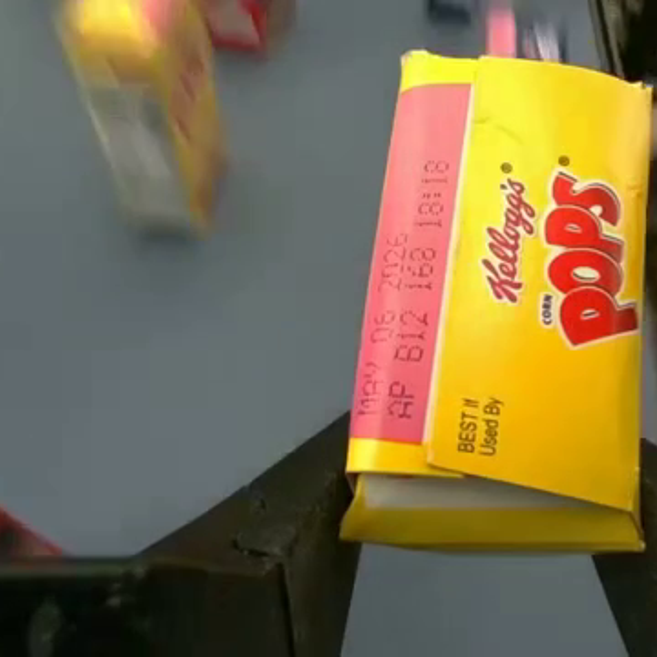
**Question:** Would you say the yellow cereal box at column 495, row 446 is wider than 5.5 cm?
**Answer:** no

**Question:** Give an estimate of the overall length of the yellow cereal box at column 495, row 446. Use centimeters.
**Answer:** 6.7

